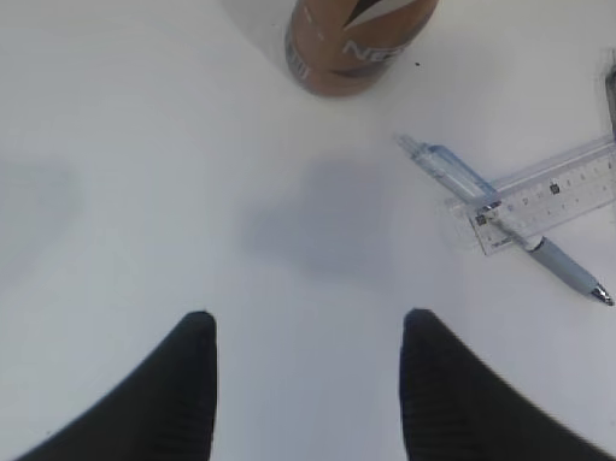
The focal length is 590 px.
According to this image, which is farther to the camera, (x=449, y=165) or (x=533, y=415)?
(x=449, y=165)

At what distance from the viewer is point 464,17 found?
35.4 cm

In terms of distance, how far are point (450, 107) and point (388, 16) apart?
0.373 feet

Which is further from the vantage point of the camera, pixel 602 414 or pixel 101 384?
pixel 602 414

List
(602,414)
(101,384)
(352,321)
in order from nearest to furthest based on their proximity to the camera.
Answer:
(101,384), (352,321), (602,414)

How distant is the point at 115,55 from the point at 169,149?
0.185 feet

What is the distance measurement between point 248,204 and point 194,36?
9.5 centimetres

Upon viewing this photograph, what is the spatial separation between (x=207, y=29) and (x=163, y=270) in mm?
131

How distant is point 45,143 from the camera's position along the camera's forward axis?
286 millimetres

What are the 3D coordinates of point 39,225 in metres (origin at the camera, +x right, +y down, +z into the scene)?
(-0.127, -0.002, 0.280)

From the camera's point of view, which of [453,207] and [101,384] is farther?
[453,207]

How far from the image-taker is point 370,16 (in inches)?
9.48

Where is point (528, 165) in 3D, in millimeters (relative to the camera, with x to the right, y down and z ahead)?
(128, -38, 346)

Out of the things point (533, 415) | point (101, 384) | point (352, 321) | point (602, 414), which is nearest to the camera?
point (533, 415)

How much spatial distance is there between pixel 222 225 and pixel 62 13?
13.6 centimetres

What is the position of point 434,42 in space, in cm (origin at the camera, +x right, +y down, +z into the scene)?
(7.5, -11.1, 34.6)

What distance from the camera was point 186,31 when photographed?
31.2 centimetres

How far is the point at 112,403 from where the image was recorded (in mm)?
85

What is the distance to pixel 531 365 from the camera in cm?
32.7

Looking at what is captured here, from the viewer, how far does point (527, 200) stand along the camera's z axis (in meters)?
0.331

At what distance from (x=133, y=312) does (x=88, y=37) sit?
141 mm

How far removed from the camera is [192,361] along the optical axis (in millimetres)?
97

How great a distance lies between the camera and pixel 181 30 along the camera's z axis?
0.311 meters
